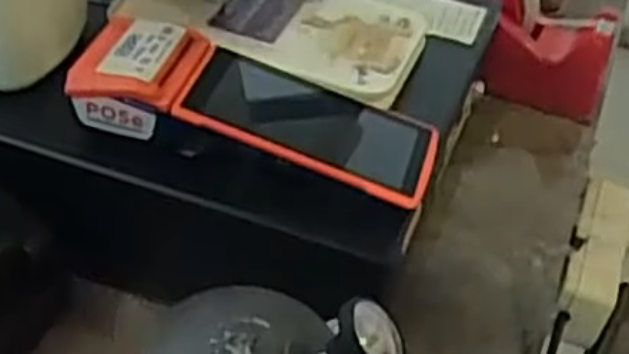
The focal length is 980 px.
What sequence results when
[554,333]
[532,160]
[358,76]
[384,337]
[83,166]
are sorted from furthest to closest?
[532,160] > [554,333] > [358,76] > [83,166] > [384,337]

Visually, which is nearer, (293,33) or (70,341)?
(70,341)

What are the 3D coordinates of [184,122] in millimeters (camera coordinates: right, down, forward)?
(-75, -32, 571)

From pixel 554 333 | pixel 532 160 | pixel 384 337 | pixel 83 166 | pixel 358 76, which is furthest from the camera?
pixel 532 160

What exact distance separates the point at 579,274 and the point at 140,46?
0.36 metres

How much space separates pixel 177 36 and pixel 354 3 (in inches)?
6.90

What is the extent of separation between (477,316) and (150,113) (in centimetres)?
26.2

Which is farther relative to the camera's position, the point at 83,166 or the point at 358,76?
the point at 358,76

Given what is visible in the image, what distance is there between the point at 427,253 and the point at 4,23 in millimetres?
327

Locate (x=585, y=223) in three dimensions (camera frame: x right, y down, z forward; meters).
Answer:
(0.210, 0.037, 0.773)

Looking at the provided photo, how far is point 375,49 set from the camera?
0.69 metres

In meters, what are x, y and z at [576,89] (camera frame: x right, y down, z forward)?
(0.227, -0.075, 0.869)

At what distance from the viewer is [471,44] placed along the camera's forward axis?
75.7 cm

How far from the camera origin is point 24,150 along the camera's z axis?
1.965 feet

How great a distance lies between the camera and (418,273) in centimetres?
68.8

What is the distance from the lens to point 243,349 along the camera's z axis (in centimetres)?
43.8

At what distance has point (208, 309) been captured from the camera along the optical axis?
18.24 inches

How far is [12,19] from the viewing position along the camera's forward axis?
0.58m

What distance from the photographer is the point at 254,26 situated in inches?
27.08

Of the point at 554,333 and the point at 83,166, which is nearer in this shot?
the point at 83,166

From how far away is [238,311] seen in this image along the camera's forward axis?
17.89 inches

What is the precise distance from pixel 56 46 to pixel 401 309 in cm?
27.9

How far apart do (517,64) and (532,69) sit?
1.6 centimetres
